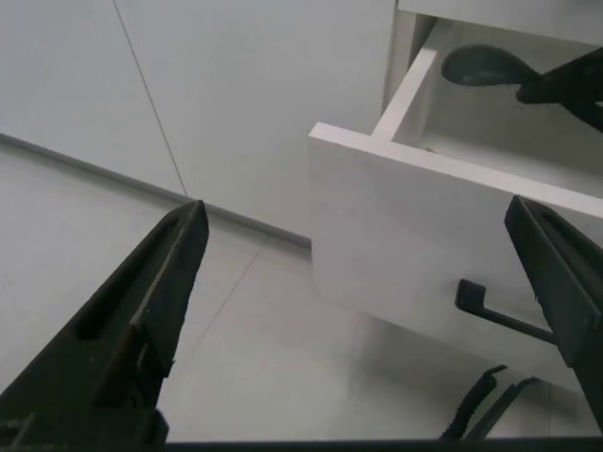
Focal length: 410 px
Is the spot at pixel (228, 98) out past 80 cm from the camera? Reply YES or NO.
NO
Tell me the distance between the camera and the spot at pixel (341, 418). Answer in cm. No need to be exact.
approximately 60 cm
Nearer to camera: the spot at pixel (118, 52), or the spot at pixel (392, 314)?
the spot at pixel (392, 314)
Next: the spot at pixel (352, 49) or the spot at pixel (450, 300), which is closer to the camera?
the spot at pixel (450, 300)
what's the real distance the spot at pixel (341, 418) to the spot at pixel (392, 314)
Answer in cm. No need to be exact.
approximately 30 cm
How far does the spot at pixel (431, 249) lie from the point of view of this shot in cm? No need to be exact.
approximately 30 cm
